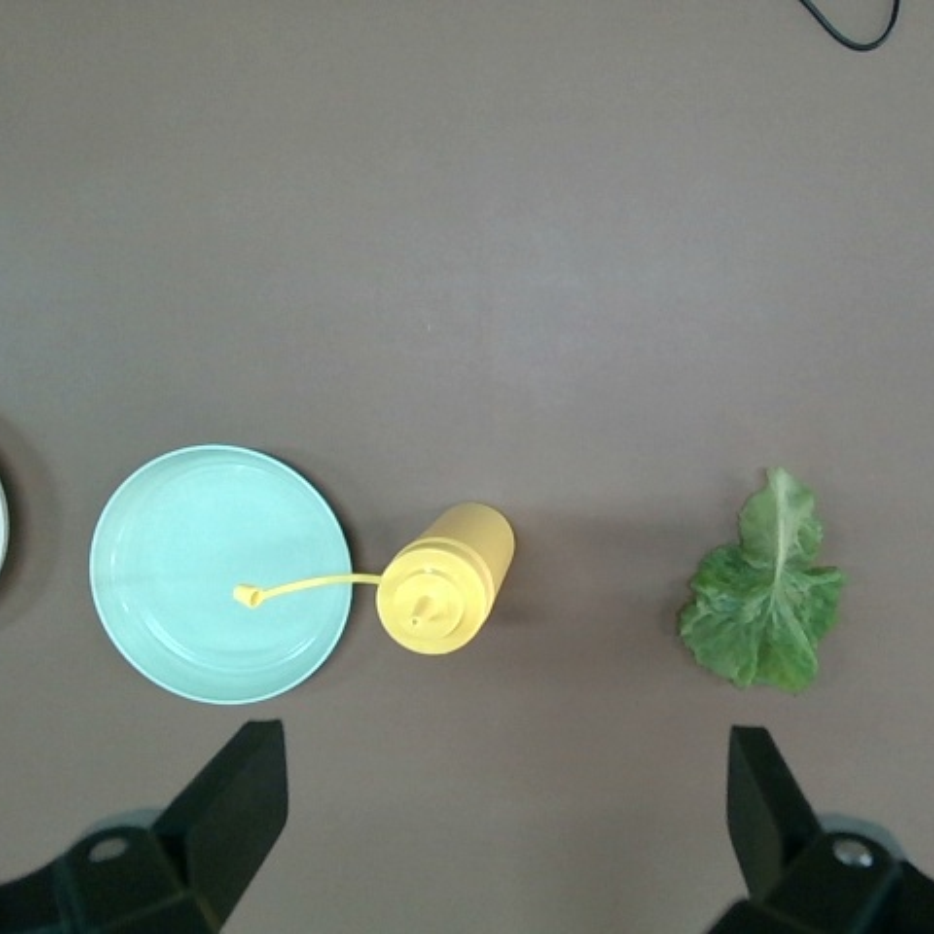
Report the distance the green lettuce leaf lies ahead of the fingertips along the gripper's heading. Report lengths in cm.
39.0 cm.
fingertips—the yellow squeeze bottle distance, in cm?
24.8 cm.
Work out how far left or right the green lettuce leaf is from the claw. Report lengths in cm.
15.9 cm to the right.
